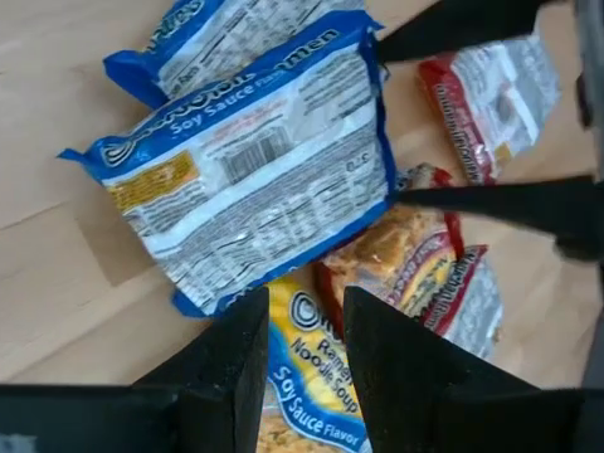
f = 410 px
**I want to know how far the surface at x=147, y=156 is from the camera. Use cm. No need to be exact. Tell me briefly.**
The surface at x=147, y=156 appears at a camera distance of 15 cm.

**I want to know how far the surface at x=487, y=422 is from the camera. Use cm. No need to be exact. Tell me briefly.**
The surface at x=487, y=422 appears at a camera distance of 5 cm.

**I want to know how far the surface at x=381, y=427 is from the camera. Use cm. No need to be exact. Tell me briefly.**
The surface at x=381, y=427 appears at a camera distance of 8 cm.

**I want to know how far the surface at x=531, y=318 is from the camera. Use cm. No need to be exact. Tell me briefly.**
The surface at x=531, y=318 appears at a camera distance of 48 cm.

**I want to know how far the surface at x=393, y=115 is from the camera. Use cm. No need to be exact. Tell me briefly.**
The surface at x=393, y=115 appears at a camera distance of 30 cm.

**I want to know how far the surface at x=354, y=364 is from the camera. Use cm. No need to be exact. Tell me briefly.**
The surface at x=354, y=364 appears at a camera distance of 10 cm.

